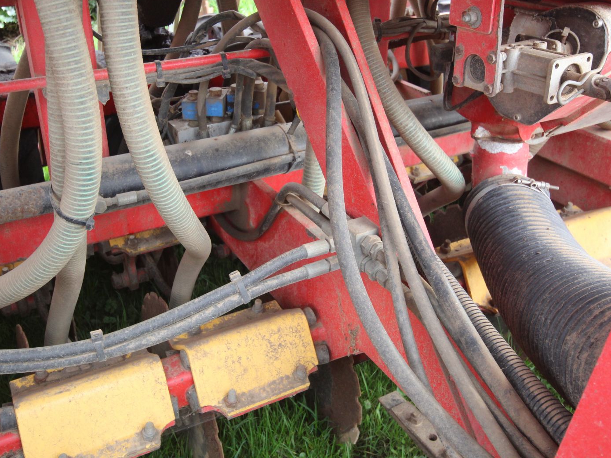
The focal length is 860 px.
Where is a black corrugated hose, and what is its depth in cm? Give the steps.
Location: (543, 280)
Edges: (489, 179), (591, 371)
Size in pixels = sqrt((591 - 489)^2 + (371 - 179)^2) = 217 px
Actual size: about 31.8 cm
Distance = focal length * actual size / size in pixels = 860 * 31.8 / 217 = 126.0 cm
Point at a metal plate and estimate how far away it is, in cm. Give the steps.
Location: (250, 359)
Edges: (194, 374), (310, 341)
Size in pixels = sqrt((310 - 194)^2 + (374 - 341)^2) = 121 px
Actual size: about 20.1 cm
Distance = focal length * actual size / size in pixels = 860 * 20.1 / 121 = 142.9 cm
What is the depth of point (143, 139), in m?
1.215
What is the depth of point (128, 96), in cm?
119.4
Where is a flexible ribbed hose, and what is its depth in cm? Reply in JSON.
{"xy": [387, 83], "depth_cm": 148.0}
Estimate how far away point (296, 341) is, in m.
1.459
